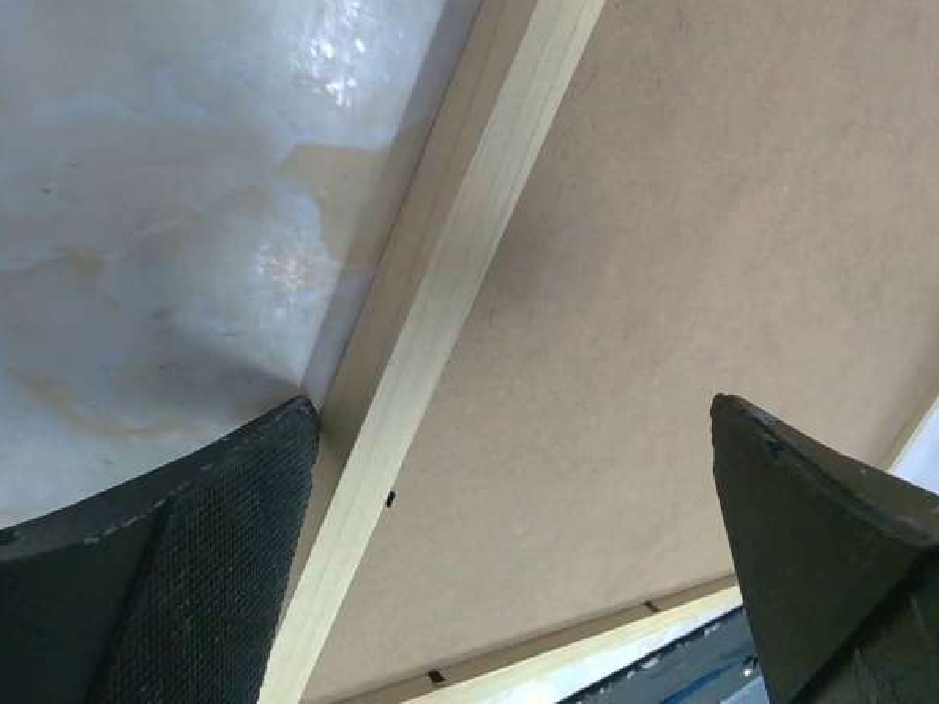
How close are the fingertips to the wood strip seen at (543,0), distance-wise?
The fingertips are 0.083 meters from the wood strip seen at (543,0).
